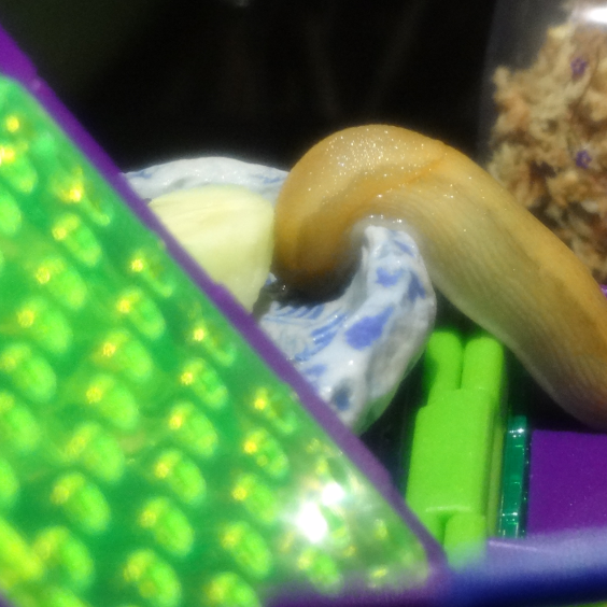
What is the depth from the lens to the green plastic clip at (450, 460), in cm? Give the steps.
Edge pixels: (475, 333), (457, 562)
Actual span across the line of sight ≈ 3.6 cm
Apparent span = √((475 − 457)² + (562 − 333)²) = 230 px
Focal length ≈ 1530 px
Depth = focal length × actual span / apparent span = 1530 × 3.6 / 230 = 23.9 cm
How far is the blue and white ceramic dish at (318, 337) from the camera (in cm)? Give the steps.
Edge pixels: (127, 172), (363, 433)
Actual span across the line of sight ≈ 5.4 cm
Apparent span = √((363 − 127)² + (433 − 172)²) = 352 px
Depth = focal length × actual span / apparent span = 1530 × 5.4 / 352 = 23.5 cm
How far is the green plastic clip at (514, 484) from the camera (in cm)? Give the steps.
Edge pixels: (518, 414), (511, 538)
Actual span across the line of sight ≈ 2.0 cm
Apparent span = √((518 − 511)² + (538 − 414)²) = 124 px
Depth = focal length × actual span / apparent span = 1530 × 2.0 / 124 = 24.7 cm
